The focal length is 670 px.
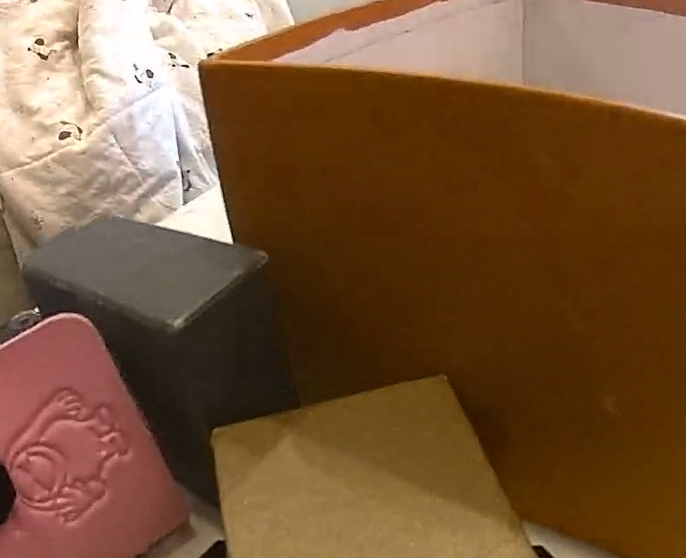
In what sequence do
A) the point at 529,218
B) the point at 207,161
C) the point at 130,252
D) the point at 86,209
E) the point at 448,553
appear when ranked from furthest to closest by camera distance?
the point at 207,161 > the point at 86,209 > the point at 130,252 > the point at 529,218 > the point at 448,553

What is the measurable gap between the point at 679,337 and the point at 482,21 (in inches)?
8.09

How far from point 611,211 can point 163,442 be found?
0.132m

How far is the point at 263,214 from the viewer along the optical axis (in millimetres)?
175

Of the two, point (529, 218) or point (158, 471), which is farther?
point (158, 471)

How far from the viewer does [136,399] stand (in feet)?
0.566

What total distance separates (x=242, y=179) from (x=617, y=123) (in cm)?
9.7

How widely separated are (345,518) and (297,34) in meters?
0.139

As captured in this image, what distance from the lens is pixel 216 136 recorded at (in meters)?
0.170

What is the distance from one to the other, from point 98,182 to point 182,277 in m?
0.537

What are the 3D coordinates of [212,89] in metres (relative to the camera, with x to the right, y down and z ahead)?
(-0.033, -0.048, 0.163)

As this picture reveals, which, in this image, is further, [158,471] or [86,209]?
[86,209]

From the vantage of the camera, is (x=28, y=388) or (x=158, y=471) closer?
(x=28, y=388)

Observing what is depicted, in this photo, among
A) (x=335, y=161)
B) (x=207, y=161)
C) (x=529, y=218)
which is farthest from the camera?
(x=207, y=161)

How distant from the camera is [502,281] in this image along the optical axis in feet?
0.461

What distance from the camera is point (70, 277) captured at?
172 mm

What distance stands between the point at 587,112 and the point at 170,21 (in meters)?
0.825

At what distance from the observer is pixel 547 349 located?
0.142m

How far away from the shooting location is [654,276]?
11.8cm

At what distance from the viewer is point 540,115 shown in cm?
11.7

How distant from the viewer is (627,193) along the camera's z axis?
11.4cm

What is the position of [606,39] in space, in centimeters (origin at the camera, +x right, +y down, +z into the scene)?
(12.2, -11.9, 29.2)

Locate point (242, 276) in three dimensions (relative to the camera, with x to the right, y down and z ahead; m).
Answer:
(-0.024, -0.001, 0.162)
